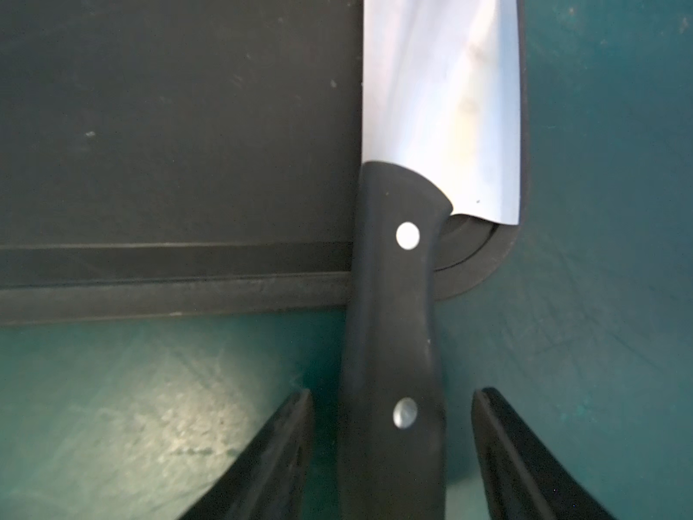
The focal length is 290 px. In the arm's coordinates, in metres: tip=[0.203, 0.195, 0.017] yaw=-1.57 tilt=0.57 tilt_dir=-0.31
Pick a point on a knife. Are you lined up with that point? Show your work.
Knife: at (442, 85)
Spot straight below the gripper: (386, 417)
Offset right in the image ≈ 0.019 m
Offset up in the image ≈ 0.107 m
Image right, in the arm's axes = (cos(yaw), sin(yaw)) = (cos(-1.57), sin(-1.57)) = (0.001, -1.000)
Image up, in the arm's axes = (-sin(yaw), cos(yaw)) = (1.000, 0.001)
Move = offset right × image right + offset up × image up = 0.019 × (0.001, -1.000) + 0.107 × (1.000, 0.001) = (0.107, -0.019) m
Goal = tip + move = (0.203, 0.195) + (0.107, -0.019) = (0.310, 0.176) m
Length of the move = √(0.107² + (-0.019)²) = 0.109 m
Lined up (within 0.02 m)? 0.109 ≥ 0.02, so no
